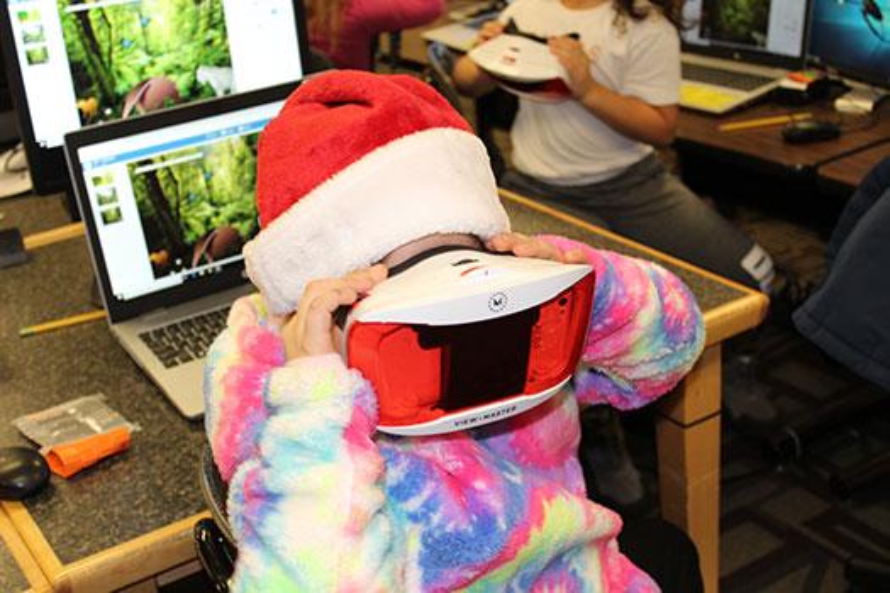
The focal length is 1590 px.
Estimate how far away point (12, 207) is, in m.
2.117
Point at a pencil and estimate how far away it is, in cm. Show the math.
Position in the image: (763, 122)
Endpoints: (717, 127), (811, 114)
Size in the image = sqrt((811 - 717)^2 + (127 - 114)^2) = 95 px
Real size: about 14.0 cm
Depth = focal length * real size / size in the image = 1590 * 14.0 / 95 = 234.3 cm
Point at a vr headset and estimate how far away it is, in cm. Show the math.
Position in the image: (468, 338)
Endpoints: (348, 365), (592, 304)
Size in the image = sqrt((592 - 348)^2 + (365 - 304)^2) = 252 px
Real size: about 18.9 cm
Depth = focal length * real size / size in the image = 1590 * 18.9 / 252 = 119.2 cm
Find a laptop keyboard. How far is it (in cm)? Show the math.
Position in the image: (185, 338)
Endpoints: (153, 351), (228, 315)
Size in the image = sqrt((228 - 153)^2 + (351 - 315)^2) = 83 px
Real size: about 8.7 cm
Depth = focal length * real size / size in the image = 1590 * 8.7 / 83 = 166.7 cm
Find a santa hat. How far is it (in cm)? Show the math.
Position in the image: (363, 180)
Endpoints: (244, 248), (468, 126)
Size in the image = sqrt((468 - 244)^2 + (248 - 126)^2) = 255 px
Real size: about 20.0 cm
Depth = focal length * real size / size in the image = 1590 * 20.0 / 255 = 124.7 cm
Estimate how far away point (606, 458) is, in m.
2.269
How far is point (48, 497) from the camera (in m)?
1.469
